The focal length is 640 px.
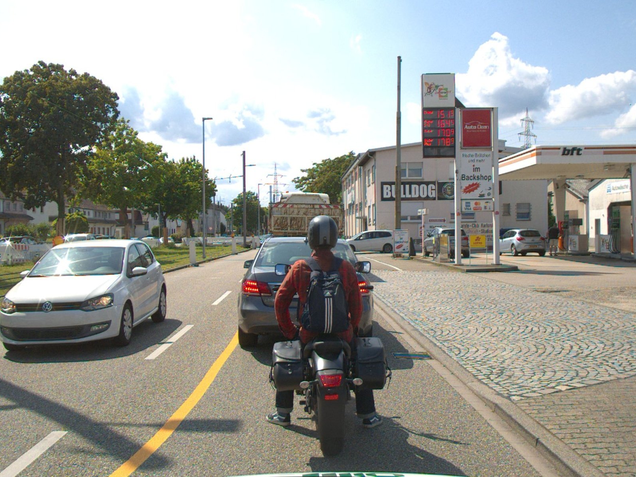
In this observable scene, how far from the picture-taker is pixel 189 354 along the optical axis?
829 cm

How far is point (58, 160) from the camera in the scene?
4047 centimetres

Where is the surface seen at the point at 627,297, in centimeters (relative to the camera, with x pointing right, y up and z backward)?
(662, -120, -1370)

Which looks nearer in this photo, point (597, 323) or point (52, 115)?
point (597, 323)

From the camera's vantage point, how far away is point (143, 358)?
7.98m

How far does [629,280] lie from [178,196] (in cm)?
6029

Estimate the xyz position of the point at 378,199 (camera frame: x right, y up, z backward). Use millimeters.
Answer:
(4662, 2905, -49698)

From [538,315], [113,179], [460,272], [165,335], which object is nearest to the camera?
[165,335]

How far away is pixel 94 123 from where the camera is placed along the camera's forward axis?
41364 millimetres

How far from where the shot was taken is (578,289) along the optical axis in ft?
51.5

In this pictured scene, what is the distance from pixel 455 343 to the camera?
8.87 metres

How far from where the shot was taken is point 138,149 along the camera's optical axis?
57.0 meters

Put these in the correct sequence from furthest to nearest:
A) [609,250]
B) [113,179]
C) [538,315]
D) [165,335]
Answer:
[113,179] → [609,250] → [538,315] → [165,335]

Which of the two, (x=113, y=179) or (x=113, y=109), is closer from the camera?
(x=113, y=109)

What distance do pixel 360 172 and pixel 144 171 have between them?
1979cm

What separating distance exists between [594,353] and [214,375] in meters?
4.56

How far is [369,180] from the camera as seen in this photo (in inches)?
2202

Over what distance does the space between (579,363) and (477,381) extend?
1476mm

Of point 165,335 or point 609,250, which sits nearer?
point 165,335

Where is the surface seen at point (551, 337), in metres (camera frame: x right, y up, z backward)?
(3.25, -1.32, -8.96)

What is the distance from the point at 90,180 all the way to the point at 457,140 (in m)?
30.1

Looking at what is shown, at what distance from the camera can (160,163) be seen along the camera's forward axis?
58385 millimetres

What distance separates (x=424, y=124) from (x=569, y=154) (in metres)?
7.66
